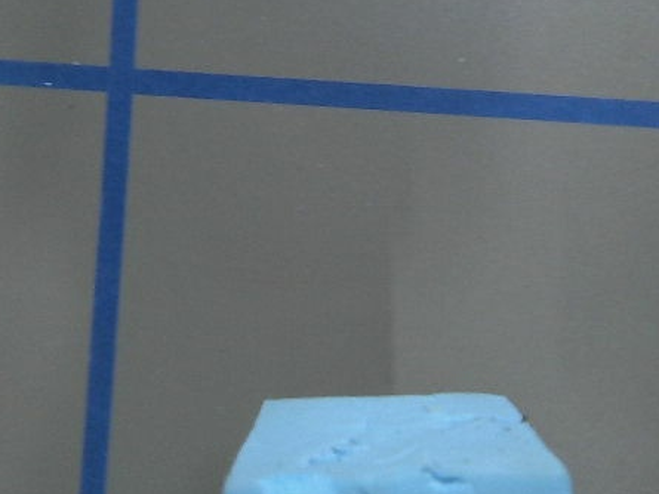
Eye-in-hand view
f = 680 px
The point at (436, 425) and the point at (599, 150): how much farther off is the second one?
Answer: 7.2 cm
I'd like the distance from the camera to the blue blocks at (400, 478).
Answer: 15.9 cm
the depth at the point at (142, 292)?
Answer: 26.3 cm
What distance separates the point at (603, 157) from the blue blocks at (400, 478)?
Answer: 15.6 cm
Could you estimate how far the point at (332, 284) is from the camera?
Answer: 26.0 cm
